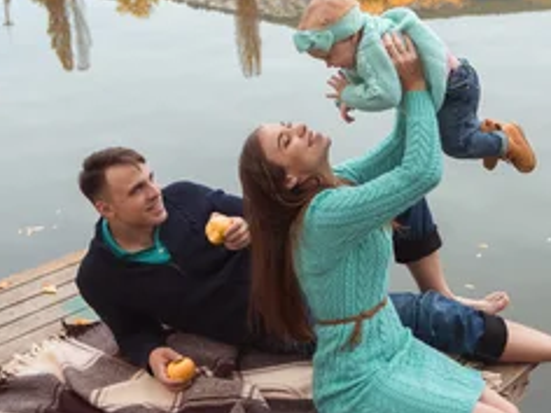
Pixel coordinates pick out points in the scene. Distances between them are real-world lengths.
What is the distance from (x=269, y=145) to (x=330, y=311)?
51cm

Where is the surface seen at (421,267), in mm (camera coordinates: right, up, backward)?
(597, -246, -3485)

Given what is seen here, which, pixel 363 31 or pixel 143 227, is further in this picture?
pixel 143 227

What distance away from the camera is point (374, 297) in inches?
98.8

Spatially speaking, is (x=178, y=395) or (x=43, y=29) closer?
(x=178, y=395)

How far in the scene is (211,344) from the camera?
3.24 metres

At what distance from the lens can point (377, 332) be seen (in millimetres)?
2548

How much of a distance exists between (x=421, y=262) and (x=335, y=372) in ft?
3.46

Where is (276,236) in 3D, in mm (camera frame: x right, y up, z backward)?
(7, -87, -2536)

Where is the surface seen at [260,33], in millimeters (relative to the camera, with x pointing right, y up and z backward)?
(-232, 2786, -13811)

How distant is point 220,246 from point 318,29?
3.08 feet

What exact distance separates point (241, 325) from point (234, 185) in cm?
322

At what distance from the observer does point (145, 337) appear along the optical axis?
10.5 ft

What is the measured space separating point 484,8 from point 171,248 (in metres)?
13.7

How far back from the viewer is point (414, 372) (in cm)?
254

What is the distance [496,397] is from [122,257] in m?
1.39

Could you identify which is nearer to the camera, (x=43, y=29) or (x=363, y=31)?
(x=363, y=31)

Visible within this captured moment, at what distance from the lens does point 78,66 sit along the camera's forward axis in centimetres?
1214

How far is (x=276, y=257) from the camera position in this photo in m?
2.58

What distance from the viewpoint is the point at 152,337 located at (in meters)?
3.22

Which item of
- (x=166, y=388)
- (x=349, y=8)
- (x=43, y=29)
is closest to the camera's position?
(x=349, y=8)

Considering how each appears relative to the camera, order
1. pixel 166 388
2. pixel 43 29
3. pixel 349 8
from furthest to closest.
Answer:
pixel 43 29, pixel 166 388, pixel 349 8

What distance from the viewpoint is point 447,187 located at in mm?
6199
